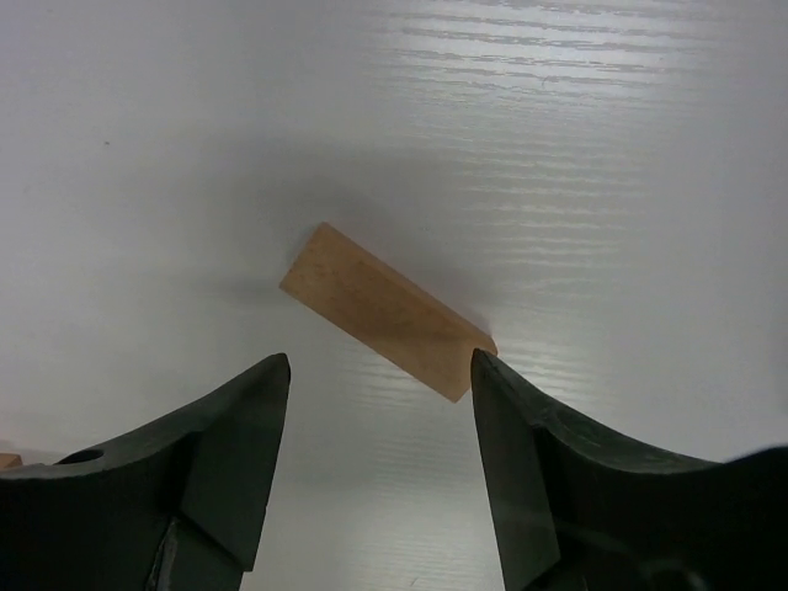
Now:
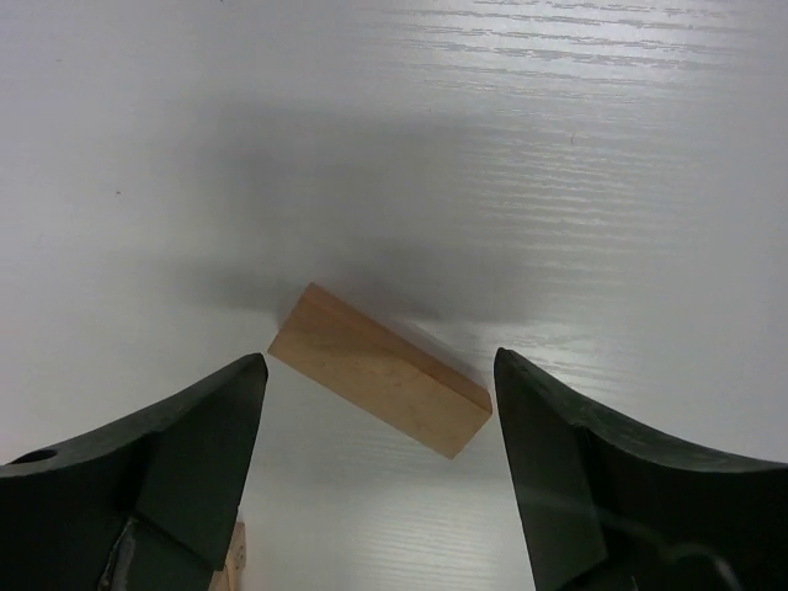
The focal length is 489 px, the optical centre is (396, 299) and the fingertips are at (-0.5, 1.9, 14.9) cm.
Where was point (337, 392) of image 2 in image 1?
[344, 333]
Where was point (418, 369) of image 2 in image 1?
[426, 309]
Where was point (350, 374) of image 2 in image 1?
[360, 311]
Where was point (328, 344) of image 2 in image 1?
[340, 279]
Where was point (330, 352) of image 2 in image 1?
[342, 287]
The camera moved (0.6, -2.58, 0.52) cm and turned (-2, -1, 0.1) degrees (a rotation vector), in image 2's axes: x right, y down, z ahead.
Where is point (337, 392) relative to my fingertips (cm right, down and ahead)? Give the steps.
Same point in image 1: (344, 333)
Lens distortion: small
Without the rotation = (344, 333) rotated by (2, 1, -0.1) degrees = (353, 316)
Parallax in y = 316 - 392 = -76 px
Pixels from centre = 316 - 299 = 17 px
Depth = (focal length * move down - pixels from centre * move ahead) / parallax = (489 * (-2.58) - 17 * 0.52) / (-76) = (-1261.62 - 8.84) / (-76) = -1270.46 / (-76) = 16.7 cm
Right of the camera = (x - centre x) * depth / focal length = (337 - 396) * 16.7 / 489 = -2.0 cm
Down from the camera = (y - centre y) * depth / focal length = (392 - 299) * 16.7 / 489 = 3.2 cm
Offset = (right, down, depth) - fingertips = (-2.0, 3.2, 16.7) - (-0.5, 1.9, 14.9) = (-1.5, 1.3, 1.8) cm
Between the fingers? no
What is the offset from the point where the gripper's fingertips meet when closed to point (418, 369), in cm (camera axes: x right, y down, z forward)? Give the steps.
Same point in image 1: (426, 309)
Lens distortion: small
Without the rotation = (426, 309) rotated by (2, 1, -0.1) degrees = (435, 292)
Parallax in y = 292 - 369 = -77 px
Pixels from centre = 292 - 299 = -7 px
Depth = (focal length * move down - pixels from centre * move ahead) / parallax = (489 * (-2.58) - (-7) * 0.52) / (-77) = (-1261.62 - (-3.64)) / (-77) = -1257.98 / (-77) = 16.3 cm
Right of the camera = (x - centre x) * depth / focal length = (418 - 396) * 16.3 / 489 = 0.7 cm
Down from the camera = (y - centre y) * depth / focal length = (369 - 299) * 16.3 / 489 = 2.3 cm
Offset = (right, down, depth) - fingertips = (0.7, 2.3, 16.3) - (-0.5, 1.9, 14.9) = (1.2, 0.4, 1.4) cm
Between the fingers? maybe
